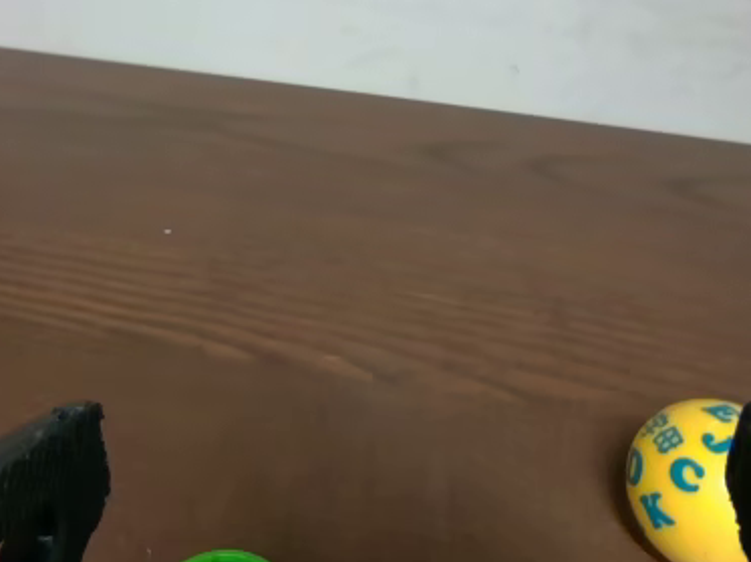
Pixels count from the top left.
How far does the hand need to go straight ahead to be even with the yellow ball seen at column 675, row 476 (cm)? Still 9.5 centimeters.
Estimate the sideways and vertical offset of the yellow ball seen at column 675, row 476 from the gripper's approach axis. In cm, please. Aligning the claw with the yellow ball seen at column 675, row 476 in the gripper frame takes 9.5 centimeters right and 11.6 centimeters down.
